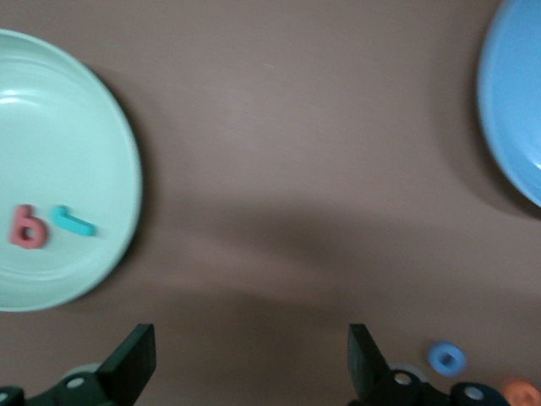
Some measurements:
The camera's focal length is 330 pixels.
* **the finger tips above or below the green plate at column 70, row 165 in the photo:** Below.
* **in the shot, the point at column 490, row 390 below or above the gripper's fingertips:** Below.
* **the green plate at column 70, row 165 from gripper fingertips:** 7.4 in.
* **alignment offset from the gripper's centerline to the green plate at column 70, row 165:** Left 5.6 in; up 3.4 in.
